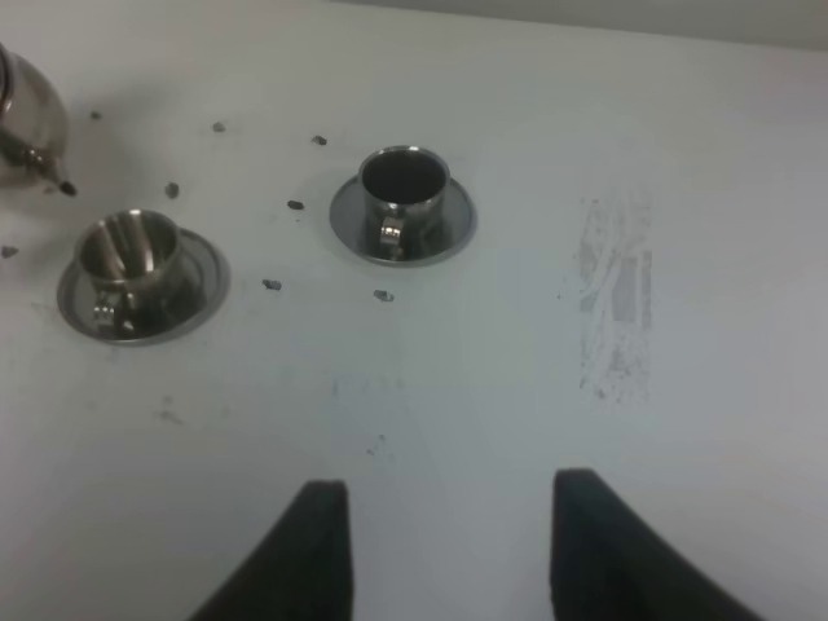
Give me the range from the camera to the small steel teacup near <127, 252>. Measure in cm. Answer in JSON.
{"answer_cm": 46.7}
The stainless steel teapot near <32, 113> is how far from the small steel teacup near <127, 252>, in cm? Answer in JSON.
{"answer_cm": 9.0}
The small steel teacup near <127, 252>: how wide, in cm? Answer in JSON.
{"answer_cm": 5.1}
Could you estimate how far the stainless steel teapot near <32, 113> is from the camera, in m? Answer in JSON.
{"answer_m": 0.428}
